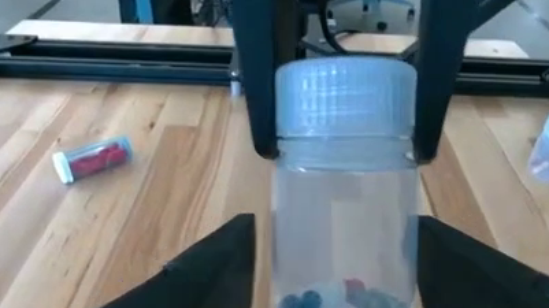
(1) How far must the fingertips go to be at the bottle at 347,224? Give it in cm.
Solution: 1.7 centimeters
